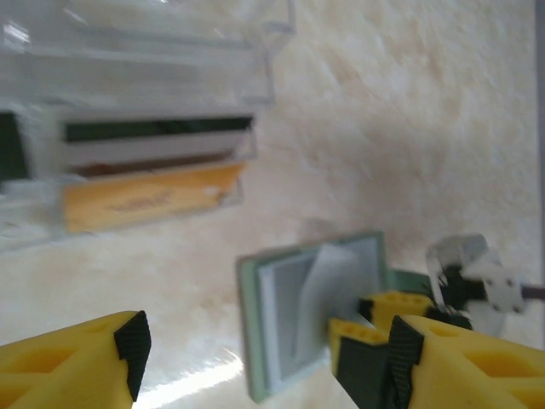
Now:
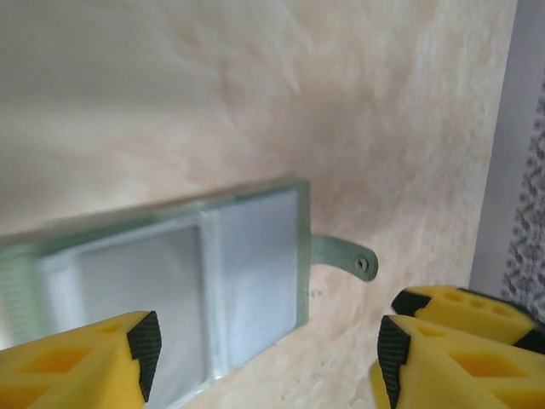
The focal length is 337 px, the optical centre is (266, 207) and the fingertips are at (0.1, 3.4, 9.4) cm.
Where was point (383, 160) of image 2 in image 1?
[434, 217]
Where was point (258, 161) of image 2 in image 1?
[351, 220]
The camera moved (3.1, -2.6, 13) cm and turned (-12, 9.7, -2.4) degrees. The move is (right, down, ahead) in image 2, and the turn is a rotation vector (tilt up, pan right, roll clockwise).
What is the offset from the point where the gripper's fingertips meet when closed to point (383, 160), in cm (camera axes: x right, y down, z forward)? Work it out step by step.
Same point in image 1: (434, 217)
Lens distortion: small, but the shift is too small to rely on once the turn is undone
Estimated depth ~ 28.2 cm
Right of the camera = (x - centre x) * depth / focal length = (383 - 266) * 28.2 / 337 = 9.8 cm
Down from the camera = (y - centre y) * depth / focal length = (160 - 207) * 28.2 / 337 = -3.9 cm
Offset = (right, down, depth) - fingertips = (9.8, -3.9, 28.2) - (0.1, 3.4, 9.4) = (9.7, -7.3, 18.8) cm
Is that point where the fingertips would close? no
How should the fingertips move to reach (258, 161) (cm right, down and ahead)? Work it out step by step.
Same point in image 1: (351, 220)
Lens distortion: small
Without the rotation = (351, 220) rotated by (12, -9.7, 2.4) degrees = (294, 152)
Shift in x = 294 - 258 = 36 px
Pixels from centre = 294 - 266 = 28 px
Depth = (focal length * move right - pixels from centre * move ahead) / shift = (337 * 3.1 - 28 * 13) / 36 = (1044.7 - 364) / 36 = 680.7 / 36 = 18.9 cm
Right of the camera = (x - centre x) * depth / focal length = (258 - 266) * 18.9 / 337 = -0.4 cm
Down from the camera = (y - centre y) * depth / focal length = (161 - 207) * 18.9 / 337 = -2.6 cm
Offset = (right, down, depth) - fingertips = (-0.4, -2.6, 18.9) - (0.1, 3.4, 9.4) = (-0.5, -6.0, 9.5) cm
Is that point where the fingertips would close? no
